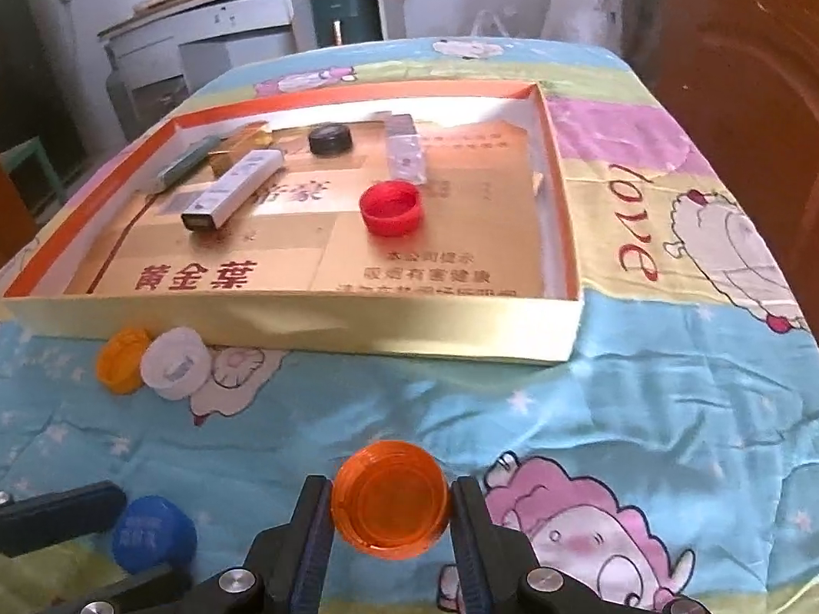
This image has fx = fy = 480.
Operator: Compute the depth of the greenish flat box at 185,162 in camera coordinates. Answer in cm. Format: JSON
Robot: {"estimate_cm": 30.7}
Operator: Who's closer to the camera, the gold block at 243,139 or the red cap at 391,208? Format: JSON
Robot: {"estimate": "red cap"}
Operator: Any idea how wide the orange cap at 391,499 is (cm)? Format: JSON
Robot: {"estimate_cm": 3.0}
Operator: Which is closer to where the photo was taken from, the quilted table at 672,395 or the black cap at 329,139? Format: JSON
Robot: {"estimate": "quilted table"}
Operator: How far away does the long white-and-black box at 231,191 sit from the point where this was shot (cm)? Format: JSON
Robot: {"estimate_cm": 24.9}
